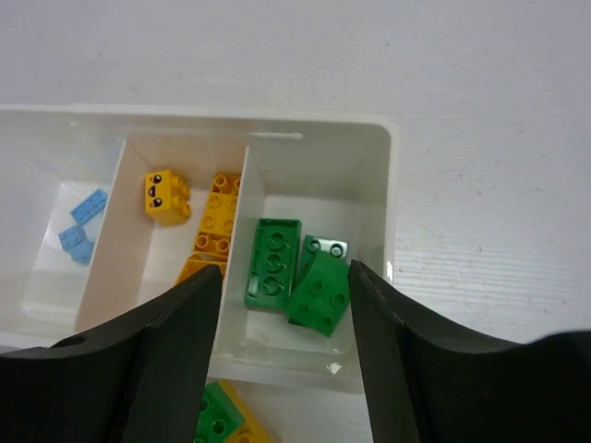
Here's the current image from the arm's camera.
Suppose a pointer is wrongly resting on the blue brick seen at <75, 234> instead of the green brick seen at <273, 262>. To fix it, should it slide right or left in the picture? Right.
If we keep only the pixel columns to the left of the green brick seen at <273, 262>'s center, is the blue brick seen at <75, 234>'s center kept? Yes.
